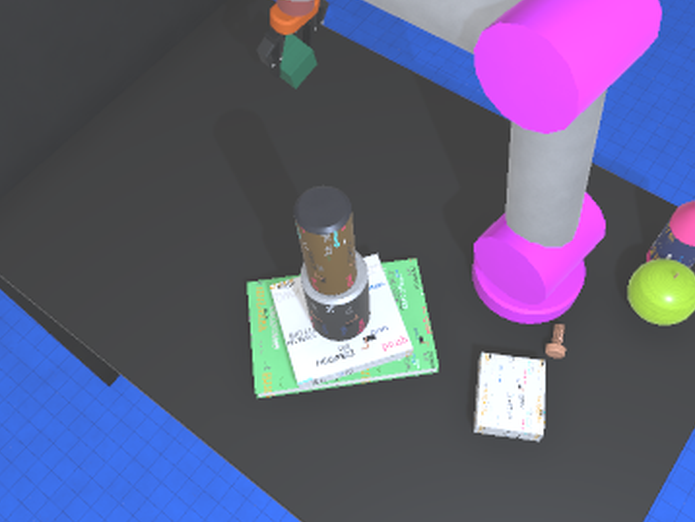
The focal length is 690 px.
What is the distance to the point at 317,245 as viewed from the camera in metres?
0.64

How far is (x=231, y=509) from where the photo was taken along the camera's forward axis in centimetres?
138.5

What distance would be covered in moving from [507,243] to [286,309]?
279mm

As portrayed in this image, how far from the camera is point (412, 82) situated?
1073 millimetres

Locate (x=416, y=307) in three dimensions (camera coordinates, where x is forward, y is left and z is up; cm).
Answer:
(86.9, -8.7, -5.9)

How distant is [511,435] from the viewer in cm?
79.4

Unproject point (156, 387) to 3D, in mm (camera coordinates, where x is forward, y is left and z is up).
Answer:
(854, 238, -157)

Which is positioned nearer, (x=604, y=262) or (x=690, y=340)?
(x=690, y=340)

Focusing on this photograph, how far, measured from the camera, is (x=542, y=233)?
2.442ft

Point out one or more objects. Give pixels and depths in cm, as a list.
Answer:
- block (296, 61): 94.9 cm
- box (511, 396): 79.4 cm
- bottle (690, 229): 79.9 cm

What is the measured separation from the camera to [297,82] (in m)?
0.98

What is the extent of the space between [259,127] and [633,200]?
1.799 feet

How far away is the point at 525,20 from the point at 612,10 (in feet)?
0.23

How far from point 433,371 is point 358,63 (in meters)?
0.52

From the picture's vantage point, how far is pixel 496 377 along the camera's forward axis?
807mm

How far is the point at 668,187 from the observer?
1701 millimetres

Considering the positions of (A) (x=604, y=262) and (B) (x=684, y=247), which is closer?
(B) (x=684, y=247)
